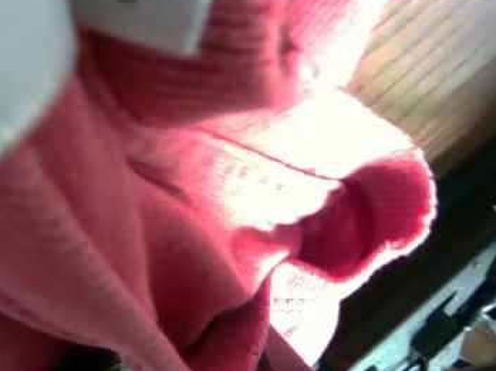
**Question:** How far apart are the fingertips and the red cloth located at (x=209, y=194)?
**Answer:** 3.2 centimetres

